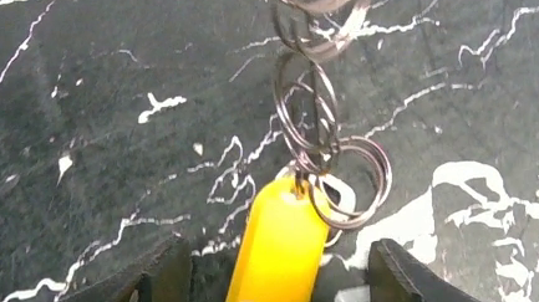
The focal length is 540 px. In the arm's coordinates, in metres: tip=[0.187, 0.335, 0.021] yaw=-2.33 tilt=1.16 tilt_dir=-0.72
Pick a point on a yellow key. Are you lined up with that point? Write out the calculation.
Yellow key: at (286, 230)
Spot straight below the gripper: (276, 249)
Error right in the picture ≈ 0.004 m
Error up in the picture ≈ 0.004 m
Picture right, in the arm's axes = (cos(yaw), sin(yaw)) = (cos(-2.33), sin(-2.33)) = (-0.688, -0.725)
Picture up, in the arm's axes = (-sin(yaw), cos(yaw)) = (0.725, -0.688)
Move = error right * picture right + error up * picture up = 0.004 * (-0.688, -0.725) + 0.004 * (0.725, -0.688) = (0.000, -0.006) m
New position = tip + move = (0.187, 0.335) + (0.000, -0.006) = (0.187, 0.329) m
Distance to move = sqrt(0.000^2 + (-0.006)^2) = 0.006 m
Lined up (within 0.02 m)? 0.006 < 0.02, so yes
